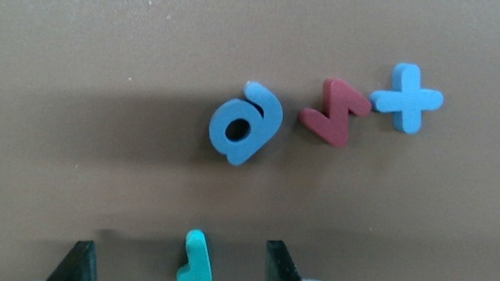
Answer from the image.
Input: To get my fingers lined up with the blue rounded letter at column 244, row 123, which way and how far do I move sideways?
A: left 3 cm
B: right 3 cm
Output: B
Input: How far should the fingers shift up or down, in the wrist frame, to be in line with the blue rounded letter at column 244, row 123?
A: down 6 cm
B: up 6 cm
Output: B
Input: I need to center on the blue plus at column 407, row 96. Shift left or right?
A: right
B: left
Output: A
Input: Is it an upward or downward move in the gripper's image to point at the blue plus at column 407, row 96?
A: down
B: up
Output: B
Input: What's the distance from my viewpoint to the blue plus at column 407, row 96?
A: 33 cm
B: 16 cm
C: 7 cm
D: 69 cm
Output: B
